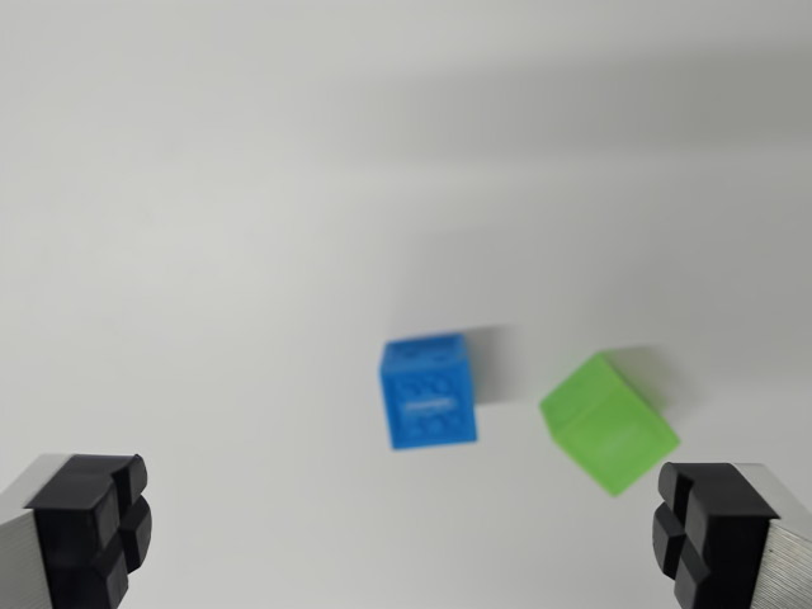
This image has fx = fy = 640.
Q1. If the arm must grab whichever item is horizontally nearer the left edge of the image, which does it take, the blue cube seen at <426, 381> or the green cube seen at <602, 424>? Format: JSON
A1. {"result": "the blue cube"}

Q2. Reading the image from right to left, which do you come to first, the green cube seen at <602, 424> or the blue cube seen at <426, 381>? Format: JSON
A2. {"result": "the green cube"}

